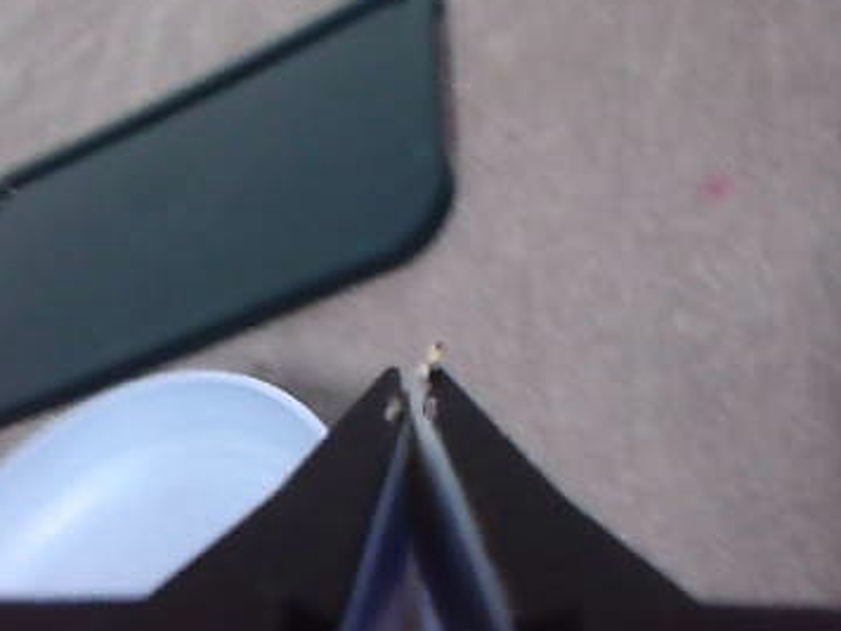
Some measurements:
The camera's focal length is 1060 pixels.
Where is the plate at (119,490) relative to my fingertips, in my own frame?
left: 9.9 centimetres, down: 15.1 centimetres and forward: 19.3 centimetres

